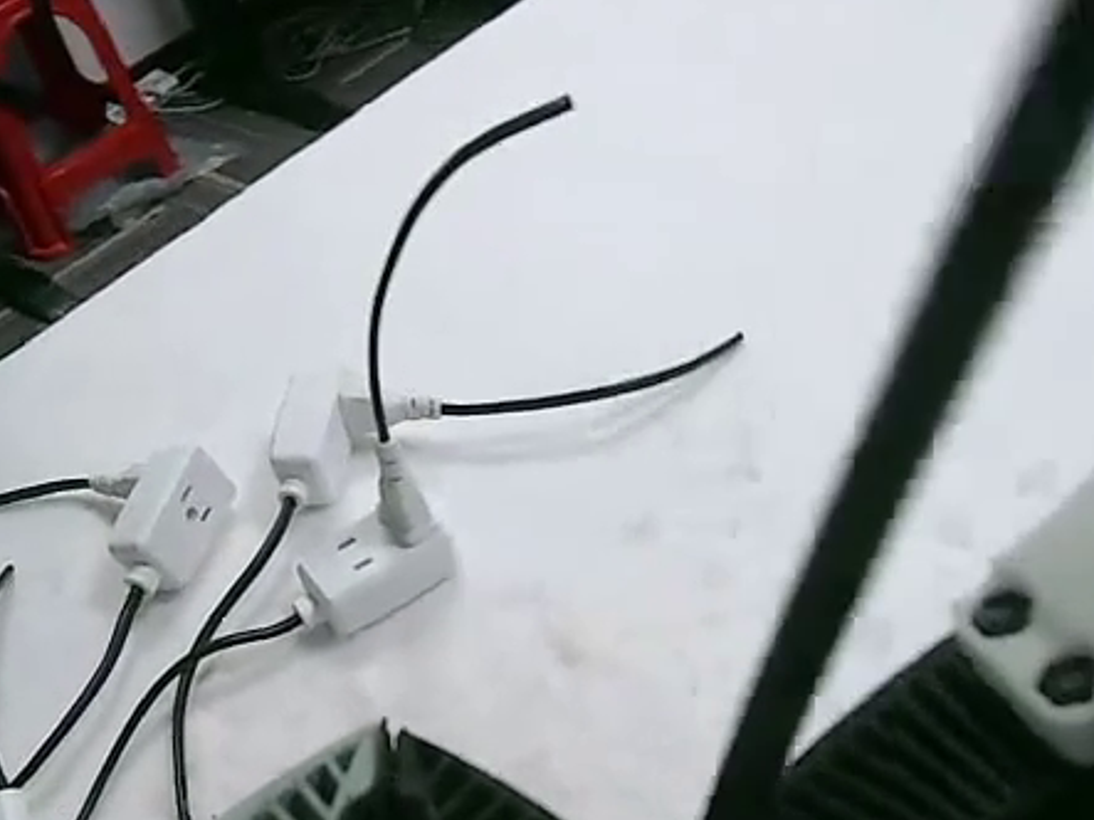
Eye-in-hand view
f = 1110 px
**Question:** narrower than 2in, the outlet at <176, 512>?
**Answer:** yes

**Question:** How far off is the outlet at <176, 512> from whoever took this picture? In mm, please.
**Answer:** roughly 396mm

